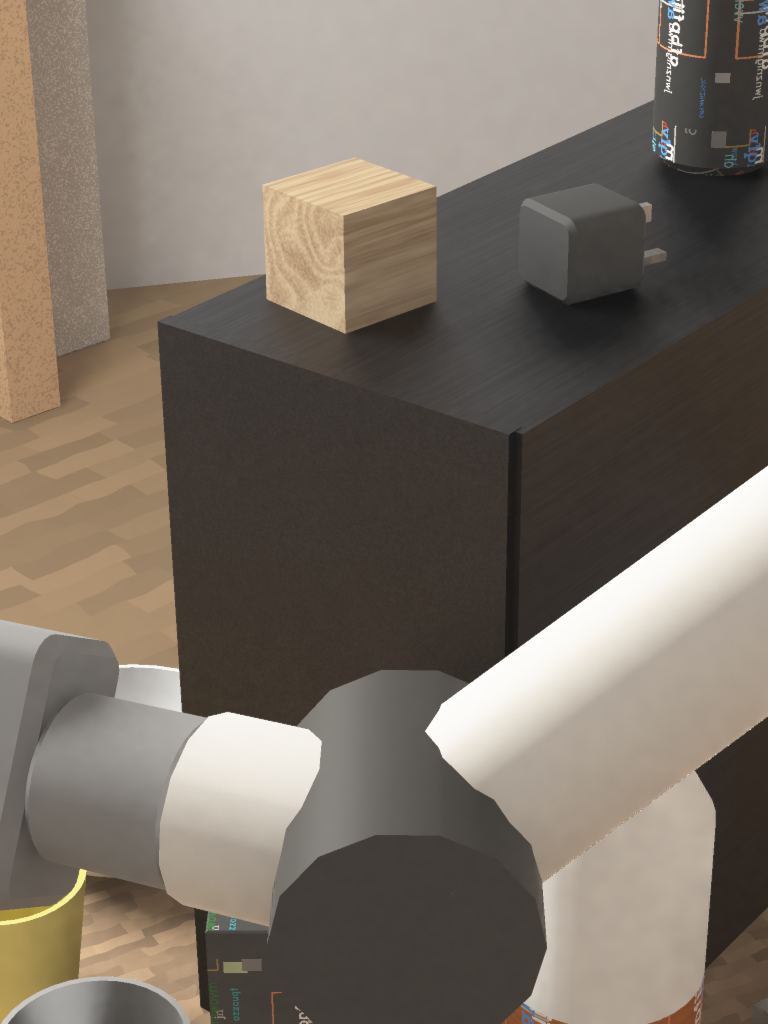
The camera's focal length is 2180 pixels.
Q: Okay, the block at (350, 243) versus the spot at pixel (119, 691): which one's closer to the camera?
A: block at (350, 243)
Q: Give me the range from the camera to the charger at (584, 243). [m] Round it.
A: 0.95
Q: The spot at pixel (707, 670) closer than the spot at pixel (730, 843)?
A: yep
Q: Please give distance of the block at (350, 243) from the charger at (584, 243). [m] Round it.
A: 0.11
